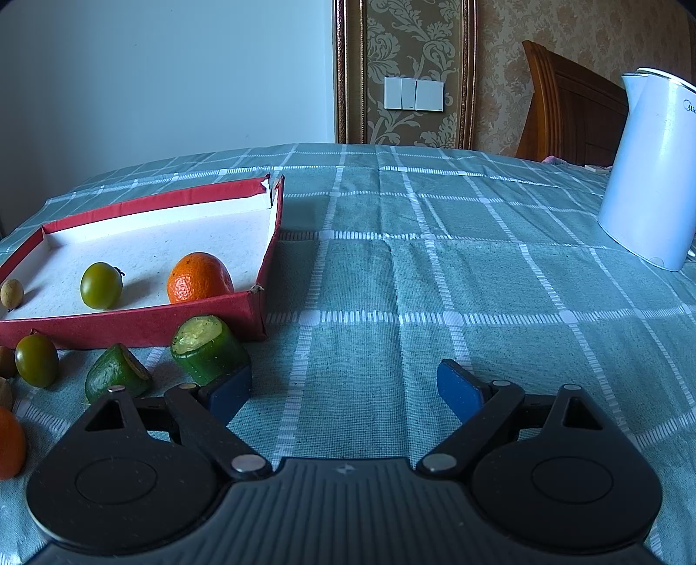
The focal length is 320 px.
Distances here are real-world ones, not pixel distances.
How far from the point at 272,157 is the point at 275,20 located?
1.544ft

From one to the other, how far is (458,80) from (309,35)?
411 millimetres

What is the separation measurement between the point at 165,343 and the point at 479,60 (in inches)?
39.14

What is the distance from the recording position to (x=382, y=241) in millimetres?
262

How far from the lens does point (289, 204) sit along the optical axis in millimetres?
331

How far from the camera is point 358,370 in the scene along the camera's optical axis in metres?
0.158

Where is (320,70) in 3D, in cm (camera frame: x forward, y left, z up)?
(69.9, 6.2, 56.6)

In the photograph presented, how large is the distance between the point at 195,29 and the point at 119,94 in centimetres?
26.0

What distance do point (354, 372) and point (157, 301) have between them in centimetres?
14.7

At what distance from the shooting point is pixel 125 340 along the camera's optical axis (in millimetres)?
161

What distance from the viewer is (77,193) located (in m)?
0.458

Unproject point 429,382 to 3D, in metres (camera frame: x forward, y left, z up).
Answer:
(0.151, -0.042, -0.045)

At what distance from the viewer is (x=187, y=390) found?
87 mm

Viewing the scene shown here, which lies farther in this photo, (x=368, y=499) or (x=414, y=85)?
(x=414, y=85)

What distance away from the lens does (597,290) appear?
0.683ft

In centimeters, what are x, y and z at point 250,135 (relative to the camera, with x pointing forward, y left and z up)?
(76.0, 24.7, 40.5)

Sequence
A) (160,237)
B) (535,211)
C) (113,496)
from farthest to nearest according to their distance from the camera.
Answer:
(535,211) → (160,237) → (113,496)

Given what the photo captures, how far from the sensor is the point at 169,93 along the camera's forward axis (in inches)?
24.91

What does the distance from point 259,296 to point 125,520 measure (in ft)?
0.442

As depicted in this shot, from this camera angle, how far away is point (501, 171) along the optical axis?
1.494ft

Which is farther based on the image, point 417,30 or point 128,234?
point 417,30

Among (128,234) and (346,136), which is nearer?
(128,234)

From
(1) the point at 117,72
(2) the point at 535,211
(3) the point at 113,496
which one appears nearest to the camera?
(3) the point at 113,496
